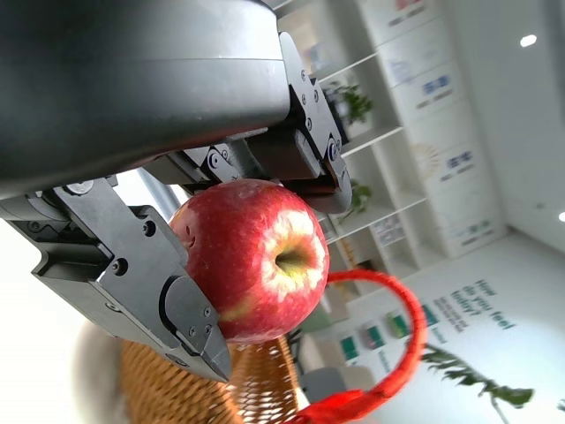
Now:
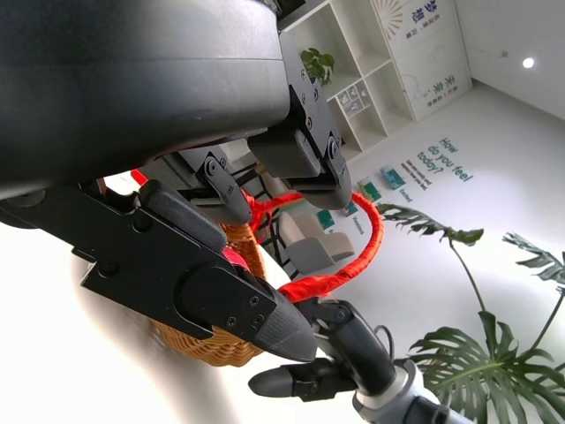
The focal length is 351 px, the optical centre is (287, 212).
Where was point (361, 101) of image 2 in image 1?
[395, 232]
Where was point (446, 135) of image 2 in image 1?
[483, 277]
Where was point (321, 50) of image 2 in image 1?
[360, 182]
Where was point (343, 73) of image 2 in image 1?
[380, 205]
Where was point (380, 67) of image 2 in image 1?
[415, 203]
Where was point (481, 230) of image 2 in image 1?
[530, 391]
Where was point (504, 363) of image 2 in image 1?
out of view
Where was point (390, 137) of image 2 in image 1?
[423, 271]
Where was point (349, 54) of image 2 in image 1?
[386, 188]
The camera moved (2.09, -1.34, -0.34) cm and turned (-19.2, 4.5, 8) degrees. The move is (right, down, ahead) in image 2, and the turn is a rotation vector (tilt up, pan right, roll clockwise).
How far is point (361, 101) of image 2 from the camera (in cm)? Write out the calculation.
In image 1: (395, 232)
Lens distortion: small
Corrected for the turn = (395, 232) rotated by (19.2, -4.5, -8) degrees = (363, 99)
Disparity in x = 363 − 361 = 2 px, too small to triangulate
Estimated depth ≈ 393.0 cm
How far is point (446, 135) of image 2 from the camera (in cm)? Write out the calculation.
In image 1: (483, 277)
Lens distortion: small
Corrected for the turn = (483, 277) rotated by (19.2, -4.5, -8) degrees = (448, 133)
Disparity in x = 448 − 446 = 2 px, too small to triangulate
Estimated depth ≈ 358.5 cm
